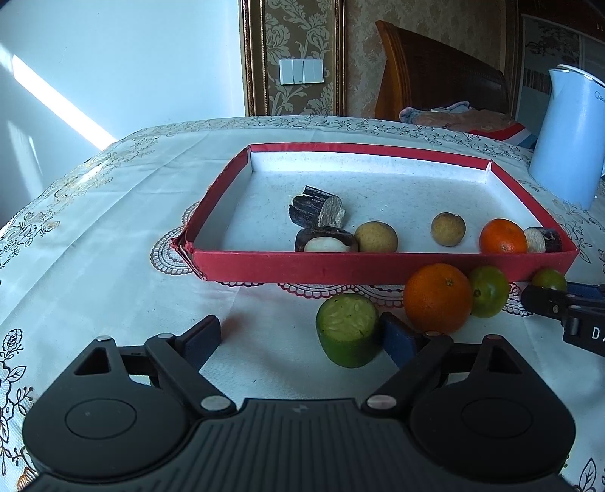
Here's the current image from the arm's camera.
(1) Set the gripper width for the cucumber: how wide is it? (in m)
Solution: About 0.028 metres
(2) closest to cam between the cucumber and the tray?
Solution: The cucumber
